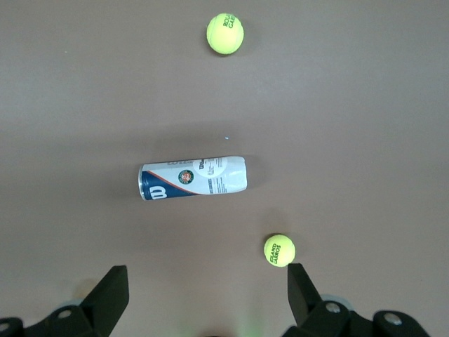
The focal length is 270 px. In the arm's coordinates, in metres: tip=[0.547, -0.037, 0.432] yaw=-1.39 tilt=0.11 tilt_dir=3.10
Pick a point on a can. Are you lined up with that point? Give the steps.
Can: at (222, 175)
Spot straight below the gripper: (223, 155)
Error right in the picture ~ -0.002 m
Error up in the picture ~ -0.032 m
Picture right, in the arm's axes = (cos(yaw), sin(yaw)) = (cos(-1.39), sin(-1.39)) = (0.180, -0.984)
Picture up, in the arm's axes = (-sin(yaw), cos(yaw)) = (0.984, 0.180)
Move = error right * picture right + error up * picture up = -0.002 * (0.180, -0.984) + (-0.032) * (0.984, 0.180) = (-0.032, -0.004) m
New position = tip + move = (0.547, -0.037) + (-0.032, -0.004) = (0.515, -0.041) m
Distance to move = sqrt((-0.032)**2 + (-0.004)**2) = 0.032 m
Lined up (within 0.02 m)? 0.032 >= 0.02, so no
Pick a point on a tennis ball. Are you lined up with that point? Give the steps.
Tennis ball: at (225, 34)
Spot straight below the gripper: (223, 155)
Error right in the picture ~ 0.009 m
Error up in the picture ~ 0.223 m
Picture right, in the arm's axes = (cos(yaw), sin(yaw)) = (cos(-1.39), sin(-1.39)) = (0.180, -0.984)
Picture up, in the arm's axes = (-sin(yaw), cos(yaw)) = (0.984, 0.180)
Move = error right * picture right + error up * picture up = 0.009 * (0.180, -0.984) + 0.223 * (0.984, 0.180) = (0.221, 0.031) m
New position = tip + move = (0.547, -0.037) + (0.221, 0.031) = (0.768, -0.006) m
Distance to move = sqrt(0.221**2 + 0.031**2) = 0.223 m
Lined up (within 0.02 m)? 0.223 >= 0.02, so no
